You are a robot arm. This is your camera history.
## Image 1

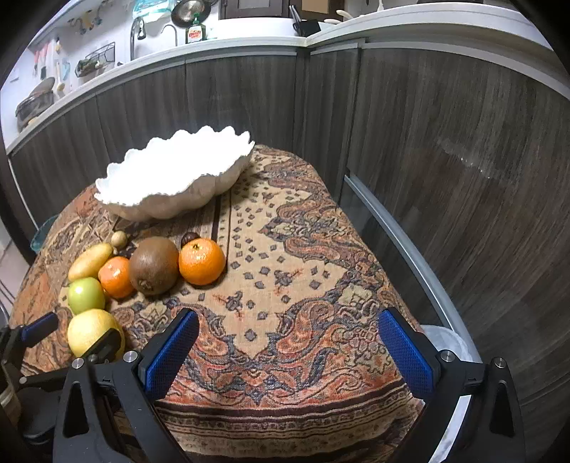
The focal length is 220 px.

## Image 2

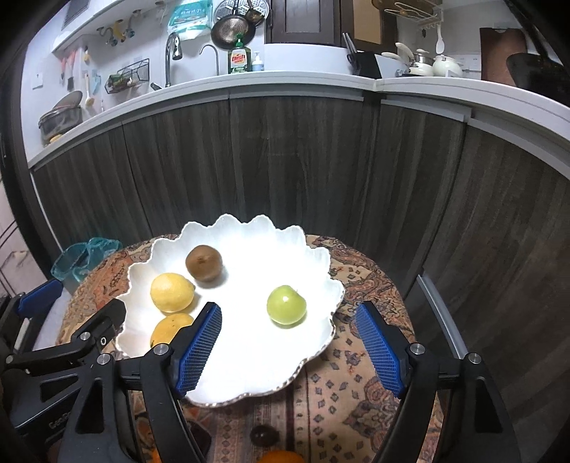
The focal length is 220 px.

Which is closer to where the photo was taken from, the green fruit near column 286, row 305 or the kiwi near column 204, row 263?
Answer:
the green fruit
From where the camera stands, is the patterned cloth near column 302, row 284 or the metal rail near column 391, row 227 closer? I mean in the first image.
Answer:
the patterned cloth
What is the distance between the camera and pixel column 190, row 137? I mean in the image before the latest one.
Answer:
40.5 cm
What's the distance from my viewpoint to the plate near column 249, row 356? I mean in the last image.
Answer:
23.5 cm
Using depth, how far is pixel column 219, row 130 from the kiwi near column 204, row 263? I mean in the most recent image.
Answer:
48.7 cm
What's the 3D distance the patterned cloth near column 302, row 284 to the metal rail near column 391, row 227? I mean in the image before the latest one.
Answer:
26.1 cm
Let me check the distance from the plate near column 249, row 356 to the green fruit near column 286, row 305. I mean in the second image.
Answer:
7.7 cm
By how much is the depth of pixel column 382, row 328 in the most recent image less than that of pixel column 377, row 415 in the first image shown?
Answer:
3.4 cm
